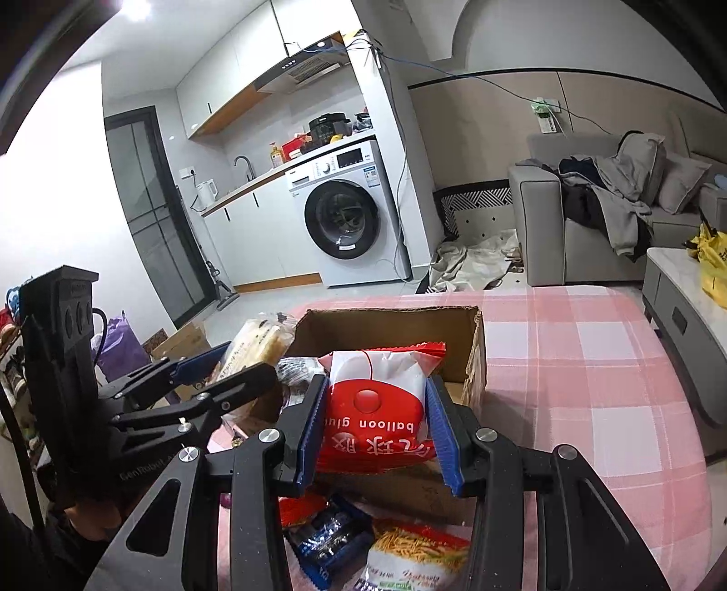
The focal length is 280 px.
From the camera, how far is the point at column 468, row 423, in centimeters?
7.9

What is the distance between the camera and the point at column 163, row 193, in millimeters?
2216

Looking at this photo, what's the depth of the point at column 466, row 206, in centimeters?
210.9

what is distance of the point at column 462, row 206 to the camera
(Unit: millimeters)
2124

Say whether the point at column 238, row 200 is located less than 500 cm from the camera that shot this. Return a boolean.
True

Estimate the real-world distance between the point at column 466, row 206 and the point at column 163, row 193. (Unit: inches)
124.7

